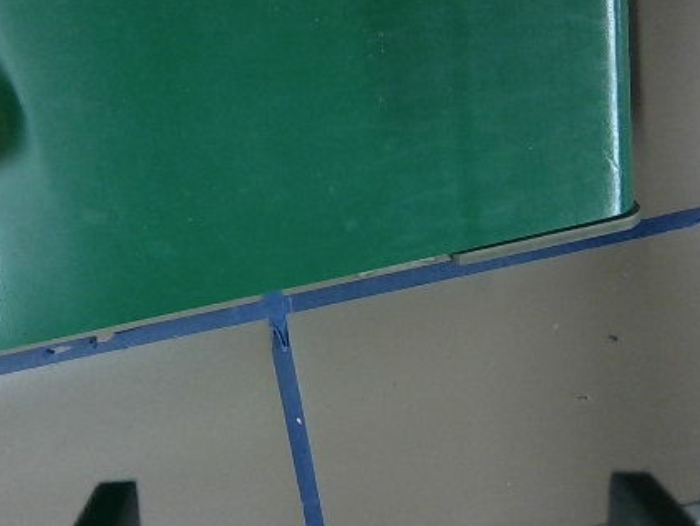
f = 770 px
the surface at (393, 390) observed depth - 41.3 cm
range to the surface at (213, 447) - 40.6 cm
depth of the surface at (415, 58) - 27.2 cm
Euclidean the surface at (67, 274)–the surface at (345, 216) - 10.6 cm
